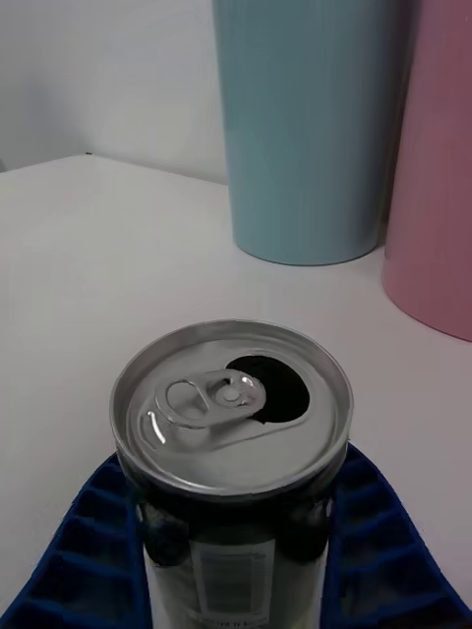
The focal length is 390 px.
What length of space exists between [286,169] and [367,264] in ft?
0.361

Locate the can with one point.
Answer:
(231,393)

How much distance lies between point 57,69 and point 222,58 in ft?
2.058

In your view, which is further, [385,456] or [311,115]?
[311,115]

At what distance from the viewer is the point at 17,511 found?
0.175m

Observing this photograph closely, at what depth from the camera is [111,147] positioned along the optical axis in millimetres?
738

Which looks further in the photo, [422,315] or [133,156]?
[133,156]

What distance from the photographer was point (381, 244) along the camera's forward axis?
0.371 m

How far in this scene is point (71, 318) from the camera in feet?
0.991

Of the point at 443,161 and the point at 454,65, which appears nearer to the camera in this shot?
the point at 454,65

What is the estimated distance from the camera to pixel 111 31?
23.13 inches

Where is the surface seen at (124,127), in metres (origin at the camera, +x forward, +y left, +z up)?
(0.678, 0.190, 0.336)

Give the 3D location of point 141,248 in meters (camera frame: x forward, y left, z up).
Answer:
(0.402, 0.094, 0.072)

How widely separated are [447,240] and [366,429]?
0.410 ft

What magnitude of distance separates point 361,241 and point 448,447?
0.203m

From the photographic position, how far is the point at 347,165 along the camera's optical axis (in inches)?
11.63

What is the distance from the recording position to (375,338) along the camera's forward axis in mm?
258

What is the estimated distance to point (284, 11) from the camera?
24.2cm
